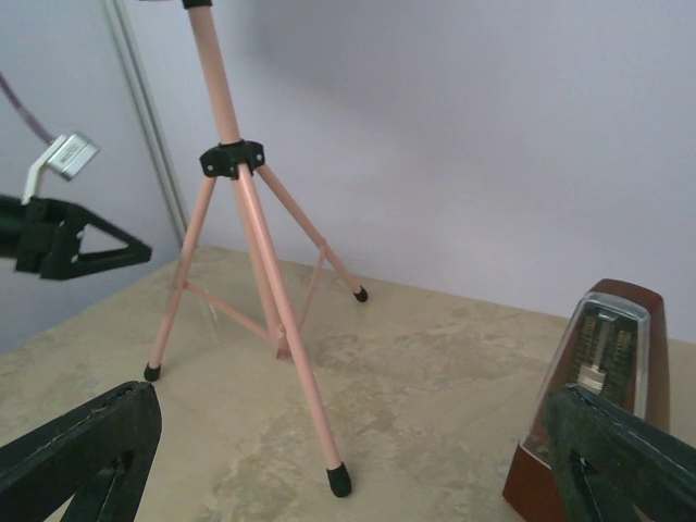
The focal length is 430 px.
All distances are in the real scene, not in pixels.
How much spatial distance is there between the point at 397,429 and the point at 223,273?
0.49 metres

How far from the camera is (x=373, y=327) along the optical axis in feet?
1.96

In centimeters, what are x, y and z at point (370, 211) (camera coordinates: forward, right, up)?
(66.2, 3.4, 7.3)

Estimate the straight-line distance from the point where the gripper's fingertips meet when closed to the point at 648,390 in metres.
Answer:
0.25

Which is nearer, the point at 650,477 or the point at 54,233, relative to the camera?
the point at 650,477

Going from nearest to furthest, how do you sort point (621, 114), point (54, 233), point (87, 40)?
point (54, 233) < point (621, 114) < point (87, 40)

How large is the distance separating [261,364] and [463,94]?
1.387ft

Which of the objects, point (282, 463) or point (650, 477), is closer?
point (650, 477)

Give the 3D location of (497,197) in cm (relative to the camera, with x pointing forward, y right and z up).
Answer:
(54.6, 19.2, 7.9)

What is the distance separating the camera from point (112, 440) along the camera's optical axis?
0.256 ft

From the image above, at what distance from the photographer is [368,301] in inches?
25.87

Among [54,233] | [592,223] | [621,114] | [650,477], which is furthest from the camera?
[592,223]

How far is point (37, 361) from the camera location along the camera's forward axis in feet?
2.04

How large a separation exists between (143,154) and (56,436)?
887mm

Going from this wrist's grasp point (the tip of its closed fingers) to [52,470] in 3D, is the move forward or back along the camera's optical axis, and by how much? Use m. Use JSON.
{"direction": "back", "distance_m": 0.032}

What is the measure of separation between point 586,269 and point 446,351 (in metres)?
0.20

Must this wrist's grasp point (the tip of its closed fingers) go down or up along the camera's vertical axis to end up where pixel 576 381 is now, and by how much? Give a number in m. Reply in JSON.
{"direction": "down", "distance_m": 0.050}

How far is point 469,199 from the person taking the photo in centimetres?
56.7

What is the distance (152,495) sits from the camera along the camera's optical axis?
402mm

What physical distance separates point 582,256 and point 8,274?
2.794ft

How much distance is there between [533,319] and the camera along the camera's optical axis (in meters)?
0.57

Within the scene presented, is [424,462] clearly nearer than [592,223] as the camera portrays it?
Yes

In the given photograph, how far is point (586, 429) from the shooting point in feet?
0.26

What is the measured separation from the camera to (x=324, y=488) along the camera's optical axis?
15.27 inches

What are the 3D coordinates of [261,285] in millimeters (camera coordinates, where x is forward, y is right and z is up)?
(469, -95, -29)

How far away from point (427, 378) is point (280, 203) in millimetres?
415

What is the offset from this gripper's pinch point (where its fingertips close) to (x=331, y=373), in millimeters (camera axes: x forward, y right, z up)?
(429, -22, -108)
